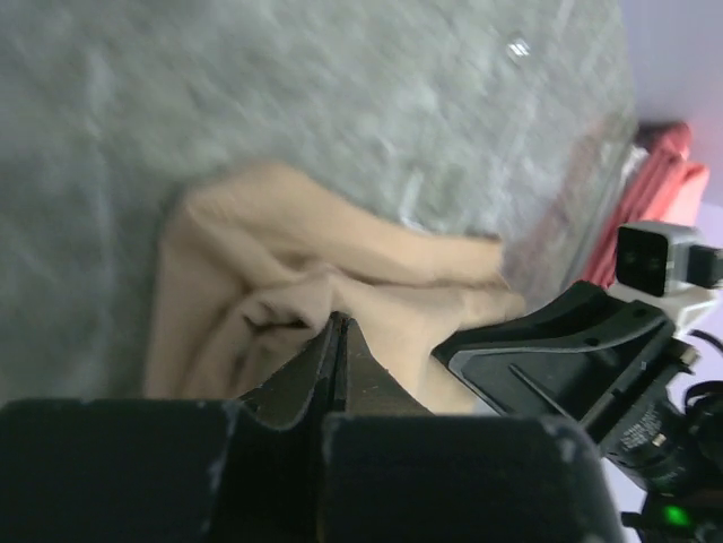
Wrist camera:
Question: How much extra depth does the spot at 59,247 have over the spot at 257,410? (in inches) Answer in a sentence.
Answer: Subtracting the depth of the spot at 257,410 from that of the spot at 59,247 gives 1.0 inches.

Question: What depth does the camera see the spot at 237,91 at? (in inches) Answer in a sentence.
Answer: The scene depth at the spot at 237,91 is 4.6 inches.

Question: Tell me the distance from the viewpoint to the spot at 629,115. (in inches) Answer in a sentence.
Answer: The spot at 629,115 lies at roughly 17.1 inches from the camera.

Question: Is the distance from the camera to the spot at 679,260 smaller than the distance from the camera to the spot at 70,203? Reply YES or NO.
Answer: NO

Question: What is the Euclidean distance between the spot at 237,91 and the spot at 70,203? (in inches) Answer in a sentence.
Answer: distance from the spot at 237,91 to the spot at 70,203 is roughly 2.0 inches

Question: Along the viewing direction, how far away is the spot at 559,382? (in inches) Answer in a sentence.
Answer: From the lens, the spot at 559,382 is about 9.5 inches away.

